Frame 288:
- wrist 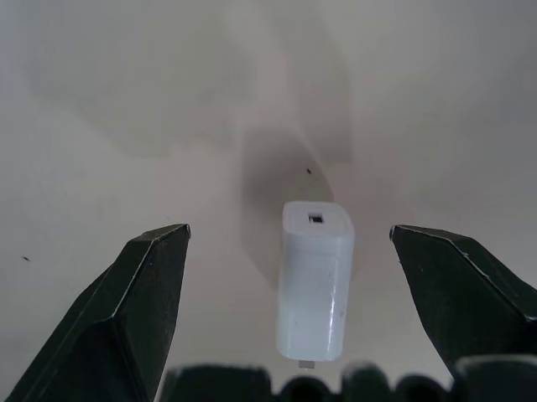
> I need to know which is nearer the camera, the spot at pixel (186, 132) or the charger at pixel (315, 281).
the charger at pixel (315, 281)
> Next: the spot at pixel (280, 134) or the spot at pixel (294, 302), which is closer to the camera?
the spot at pixel (294, 302)
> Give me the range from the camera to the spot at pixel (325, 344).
approximately 11.3 centimeters
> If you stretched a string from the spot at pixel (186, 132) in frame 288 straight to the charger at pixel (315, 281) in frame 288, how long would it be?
approximately 7.8 centimeters
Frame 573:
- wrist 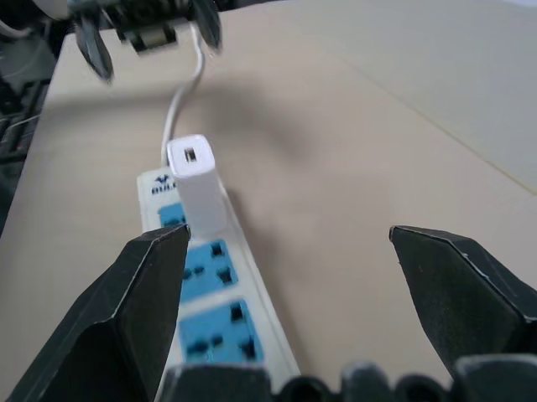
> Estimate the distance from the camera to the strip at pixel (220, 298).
approximately 18.1 centimeters
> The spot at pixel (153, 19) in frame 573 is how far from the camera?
approximately 25.8 centimeters
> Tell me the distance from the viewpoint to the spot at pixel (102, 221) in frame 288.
approximately 14.9 centimeters
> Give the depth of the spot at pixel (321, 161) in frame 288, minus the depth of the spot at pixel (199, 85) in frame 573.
-29.3 centimeters
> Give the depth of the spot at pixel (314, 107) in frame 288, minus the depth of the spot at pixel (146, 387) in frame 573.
6.7 centimeters
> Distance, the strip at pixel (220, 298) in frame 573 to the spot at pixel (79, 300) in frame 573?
approximately 12.5 centimeters
